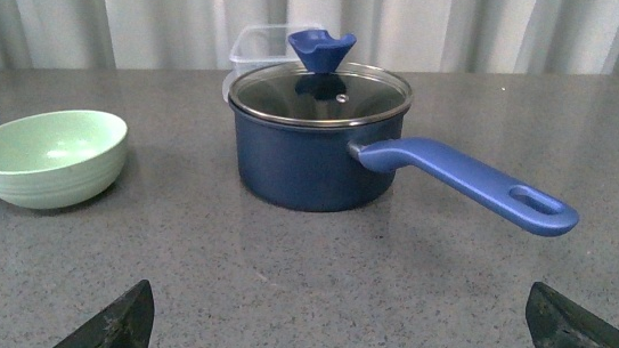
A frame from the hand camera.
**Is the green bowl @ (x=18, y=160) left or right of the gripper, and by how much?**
left 27.9 centimeters

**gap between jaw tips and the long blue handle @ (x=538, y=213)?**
18.0 centimeters

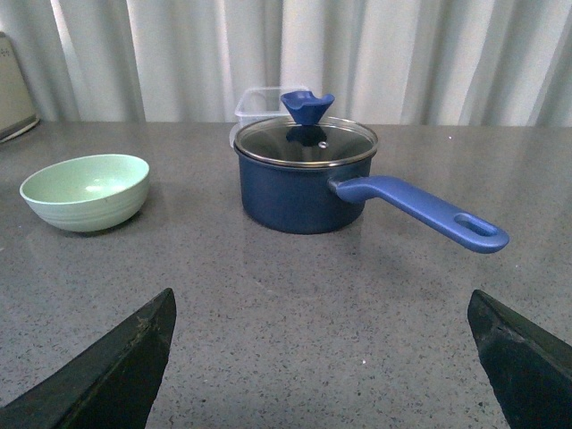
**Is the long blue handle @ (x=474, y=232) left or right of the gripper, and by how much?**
right 11.8 centimeters

